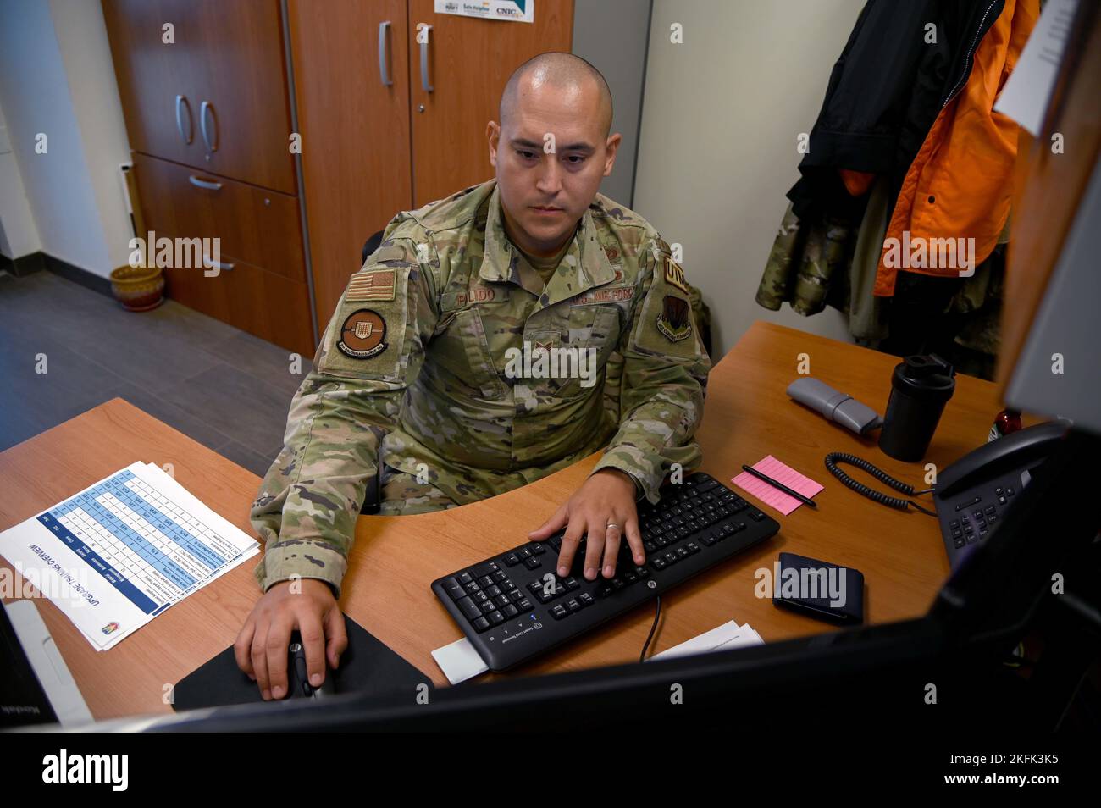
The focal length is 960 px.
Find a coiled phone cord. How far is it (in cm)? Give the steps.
Position in the image: (879, 477)
Opposite edges: (826, 458), (936, 514)
Apparent size = sqrt((936 - 826)**2 + (514 - 458)**2) = 123 px
Real size ~ 17.9 cm
Distance = focal length * real size / apparent size = 960 * 17.9 / 123 = 139.7 cm
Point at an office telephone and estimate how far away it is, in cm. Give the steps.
Position in the image: (989, 485)
Opposite edges: (943, 535), (1053, 421)
Apparent size = sqrt((1053 - 943)**2 + (535 - 421)**2) = 158 px
Real size ~ 21.2 cm
Distance = focal length * real size / apparent size = 960 * 21.2 / 158 = 128.8 cm
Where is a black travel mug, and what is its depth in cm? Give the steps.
Position in the image: (916, 405)
Opposite edges: (896, 459), (934, 353)
Apparent size = sqrt((934 - 896)**2 + (459 - 353)**2) = 113 px
Real size ~ 16.6 cm
Distance = focal length * real size / apparent size = 960 * 16.6 / 113 = 141.0 cm
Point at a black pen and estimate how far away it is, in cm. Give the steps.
Position in the image: (780, 487)
Opposite edges: (742, 465), (817, 506)
Apparent size = sqrt((817 - 742)**2 + (506 - 465)**2) = 85 px
Real size ~ 12.1 cm
Distance = focal length * real size / apparent size = 960 * 12.1 / 85 = 136.7 cm
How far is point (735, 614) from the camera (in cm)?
116.6
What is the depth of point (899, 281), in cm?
197.1
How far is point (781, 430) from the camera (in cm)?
151.9
